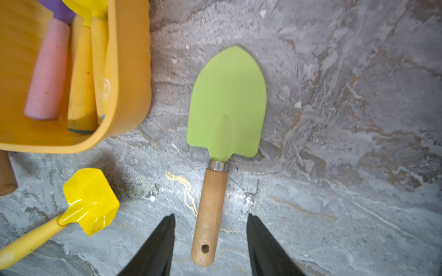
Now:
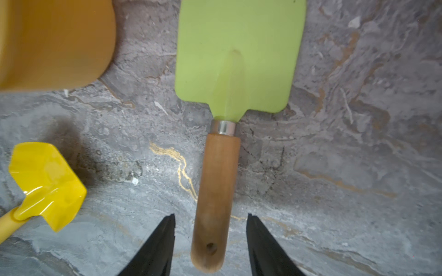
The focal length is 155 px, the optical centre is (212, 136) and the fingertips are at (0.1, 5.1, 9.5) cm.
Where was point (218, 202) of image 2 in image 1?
[211, 216]
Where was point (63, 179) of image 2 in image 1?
[100, 195]
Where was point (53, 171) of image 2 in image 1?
[95, 188]
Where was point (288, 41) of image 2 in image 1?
[257, 115]
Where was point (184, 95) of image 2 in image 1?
[192, 142]
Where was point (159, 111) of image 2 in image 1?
[174, 150]
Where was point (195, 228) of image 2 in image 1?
[195, 234]
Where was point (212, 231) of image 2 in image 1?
[206, 236]
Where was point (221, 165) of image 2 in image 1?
[214, 189]
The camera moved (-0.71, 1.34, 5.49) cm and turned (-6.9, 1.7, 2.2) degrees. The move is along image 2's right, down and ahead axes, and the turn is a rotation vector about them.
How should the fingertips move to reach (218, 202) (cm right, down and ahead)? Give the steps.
In image 1: (211, 216)
Lens distortion: small
With the camera's turn undone = (211, 216) rotated by (6.9, -1.7, -2.2) degrees = (209, 194)
Shift in x = 209 - 218 = -9 px, too small to triangulate
Depth: about 9.7 cm
Right of the camera: about 0.4 cm
Down from the camera: about 3.9 cm
From the fingertips = (right, down, depth) - fingertips = (0.4, 3.9, 9.7) - (0.1, 5.1, 9.5) = (0.3, -1.2, 0.2) cm
Between the fingers? maybe
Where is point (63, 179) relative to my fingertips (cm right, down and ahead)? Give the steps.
In image 1: (100, 195)
Lens distortion: small
With the camera's turn undone = (100, 195) rotated by (6.9, -1.7, -2.2) degrees = (99, 180)
Shift in x = 99 - 63 = 36 px
Pixels from centre = 99 - 212 = -113 px
Depth = (focal length * move right - pixels from centre * move ahead) / shift = (155 * (-0.71) - (-113) * 5.49) / 36 = (-110.05 - (-620.37)) / 36 = 510.32 / 36 = 14.2 cm
Right of the camera = (x - centre x) * depth / focal length = (63 - 212) * 14.2 / 155 = -13.7 cm
Down from the camera = (y - centre y) * depth / focal length = (179 - 136) * 14.2 / 155 = 3.9 cm
From the fingertips = (right, down, depth) - fingertips = (-13.7, 3.9, 14.2) - (0.1, 5.1, 9.5) = (-13.8, -1.2, 4.7) cm
Between the fingers? no
